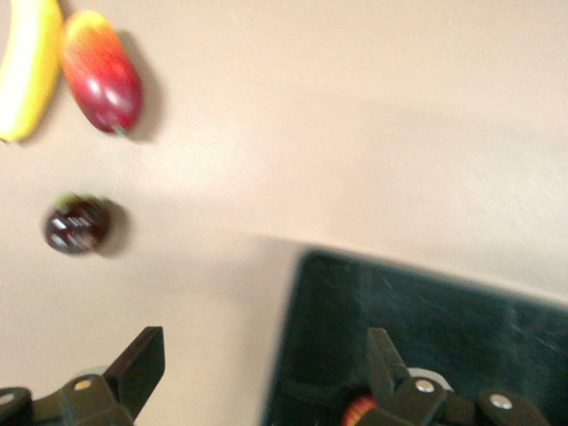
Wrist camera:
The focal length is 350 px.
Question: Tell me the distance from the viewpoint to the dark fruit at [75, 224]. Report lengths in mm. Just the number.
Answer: 333

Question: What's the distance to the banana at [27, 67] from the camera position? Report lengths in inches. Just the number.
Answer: 14.2

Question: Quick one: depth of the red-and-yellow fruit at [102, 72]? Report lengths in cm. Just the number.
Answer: 31.8

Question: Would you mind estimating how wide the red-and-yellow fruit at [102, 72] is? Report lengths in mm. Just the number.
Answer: 62

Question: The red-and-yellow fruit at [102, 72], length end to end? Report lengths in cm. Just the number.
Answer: 12.1

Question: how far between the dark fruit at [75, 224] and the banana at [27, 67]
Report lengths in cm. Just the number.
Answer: 18.3

